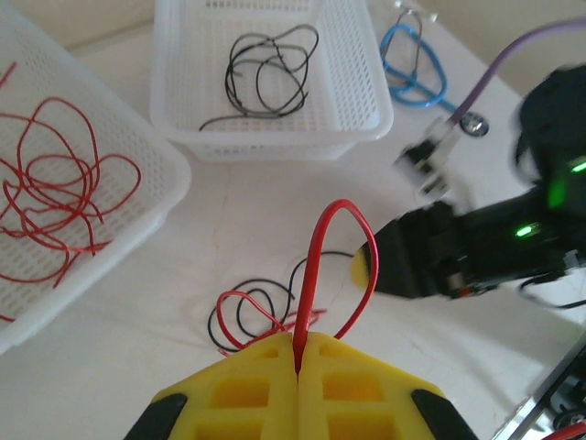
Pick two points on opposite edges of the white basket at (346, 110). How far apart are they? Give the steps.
Real size ≈ 26.4 cm
Edge pixels: (152, 80), (385, 80)
Size in pixels = 385 − 152 = 233 px
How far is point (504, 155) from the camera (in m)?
0.539
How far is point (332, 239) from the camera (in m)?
0.448
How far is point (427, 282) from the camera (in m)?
0.246
